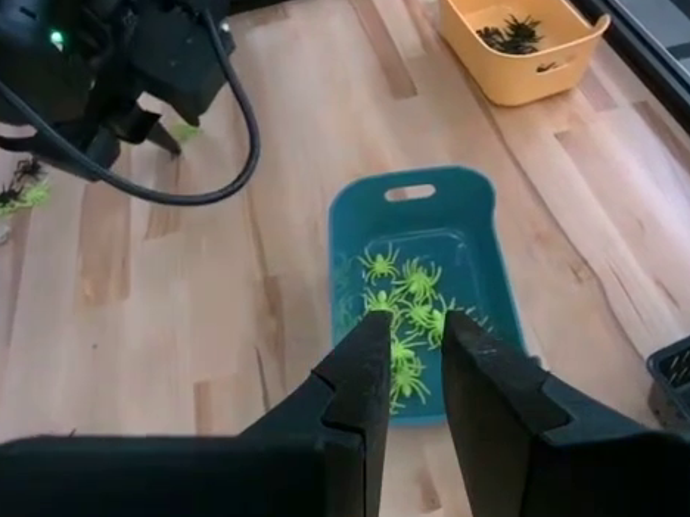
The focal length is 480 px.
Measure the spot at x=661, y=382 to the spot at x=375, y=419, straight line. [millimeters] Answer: 216 mm
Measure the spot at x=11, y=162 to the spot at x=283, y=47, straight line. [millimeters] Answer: 278 mm
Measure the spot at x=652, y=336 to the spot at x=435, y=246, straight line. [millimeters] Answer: 147 mm
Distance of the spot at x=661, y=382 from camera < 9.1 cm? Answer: No
